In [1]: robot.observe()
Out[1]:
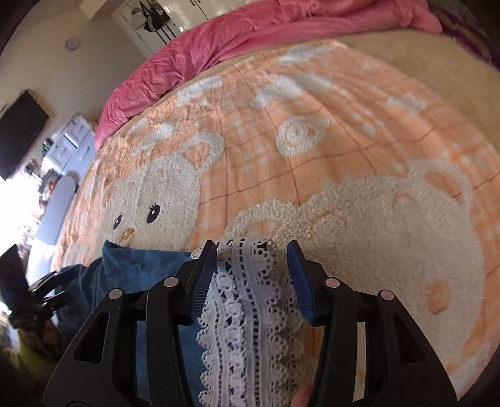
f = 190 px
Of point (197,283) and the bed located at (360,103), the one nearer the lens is point (197,283).
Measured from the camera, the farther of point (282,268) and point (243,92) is point (243,92).
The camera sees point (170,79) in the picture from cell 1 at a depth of 628 mm.
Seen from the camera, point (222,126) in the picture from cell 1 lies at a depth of 290 mm.
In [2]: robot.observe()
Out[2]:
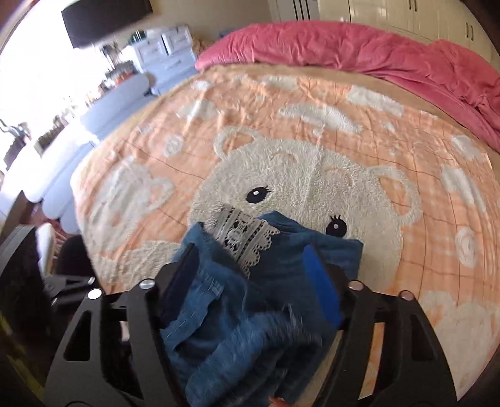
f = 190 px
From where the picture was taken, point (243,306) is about 133 mm away.
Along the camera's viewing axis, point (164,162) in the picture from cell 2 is 358 mm out.
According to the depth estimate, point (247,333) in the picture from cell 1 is 95 mm from the camera.
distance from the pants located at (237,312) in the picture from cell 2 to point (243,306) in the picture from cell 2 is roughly 9 mm
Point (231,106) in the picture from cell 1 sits 313 mm from the camera.
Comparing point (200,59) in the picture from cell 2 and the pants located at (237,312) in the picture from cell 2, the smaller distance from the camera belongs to the pants located at (237,312) in the picture from cell 2.
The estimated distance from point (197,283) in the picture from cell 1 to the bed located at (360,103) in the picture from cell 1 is 253 mm.
